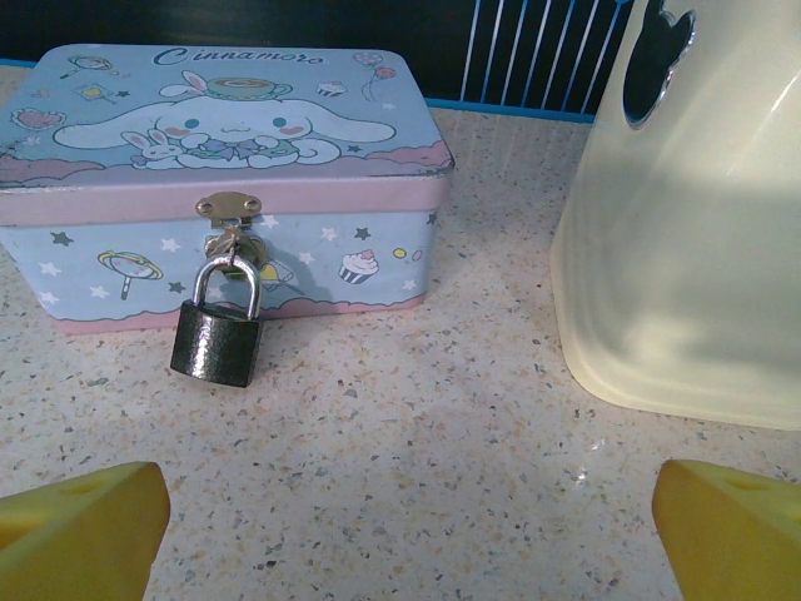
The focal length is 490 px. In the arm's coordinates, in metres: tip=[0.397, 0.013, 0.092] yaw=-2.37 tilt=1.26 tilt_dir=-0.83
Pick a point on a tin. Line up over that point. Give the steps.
Tin: at (227, 164)
Spot straight below the gripper: below the image
Gap right in the image ≈ -0.065 m
Gap up in the image ≈ 0.121 m
Image right, in the arm's axes = (cos(yaw), sin(yaw)) = (cos(-2.37), sin(-2.37)) = (-0.717, -0.697)
Image up, in the arm's axes = (-sin(yaw), cos(yaw)) = (0.697, -0.717)
Move = gap right × image right + gap up × image up = -0.065 × (-0.717, -0.697) + 0.121 × (0.697, -0.717) = (0.131, -0.041) m
New position = tip + move = (0.397, 0.013) + (0.131, -0.041) = (0.528, -0.028) m
Distance to move = √(0.131² + (-0.041)²) = 0.137 m
Lined up already (within 0.02 m)? 0.137 ≥ 0.02, so no
